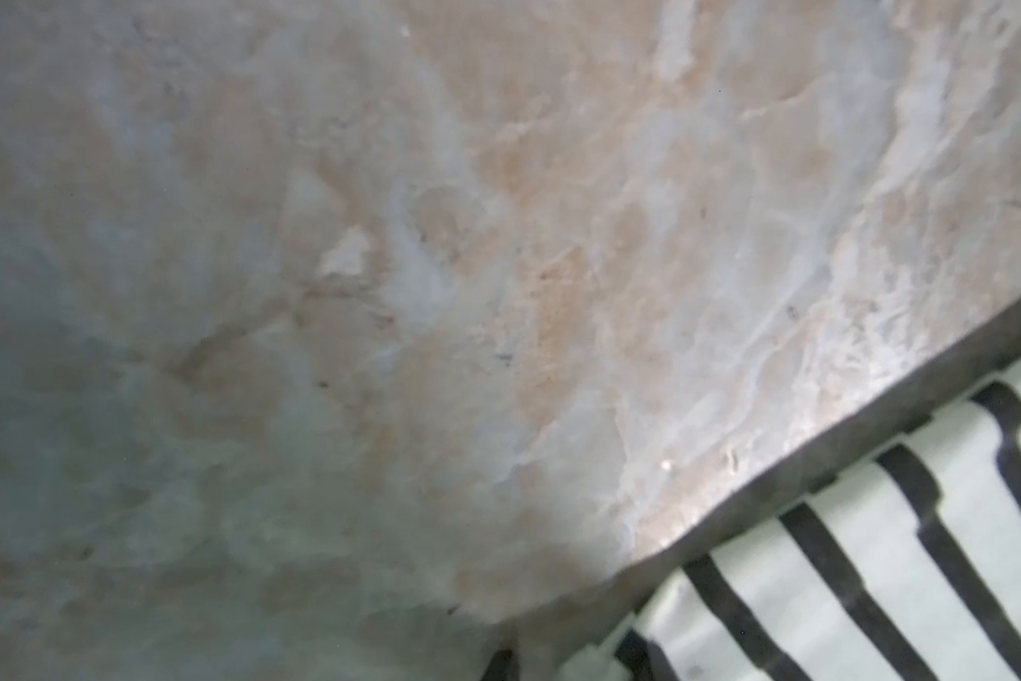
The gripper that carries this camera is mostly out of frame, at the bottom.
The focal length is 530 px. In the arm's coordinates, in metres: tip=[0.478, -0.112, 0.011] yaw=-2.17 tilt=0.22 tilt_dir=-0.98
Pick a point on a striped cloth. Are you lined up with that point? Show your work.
Striped cloth: pixel (1019, 630)
Going straight down, the gripper lands at: (571, 670)
Offset right in the picture ≈ 0.090 m
Offset up in the picture ≈ 0.000 m
Picture right, in the arm's axes = (cos(yaw), sin(yaw)) = (cos(-2.17), sin(-2.17)) = (-0.564, -0.826)
Picture up, in the arm's axes = (-sin(yaw), cos(yaw)) = (0.826, -0.564)
Move = offset right * picture right + offset up * picture up = 0.090 * (-0.564, -0.826) + 0.000 * (0.826, -0.564) = (-0.051, -0.074) m
Target = tip + move = (0.478, -0.112) + (-0.051, -0.074) = (0.427, -0.186) m
Distance to move = sqrt((-0.051)^2 + (-0.074)^2) = 0.090 m
Lined up (within 0.02 m)? 0.090 >= 0.02, so no
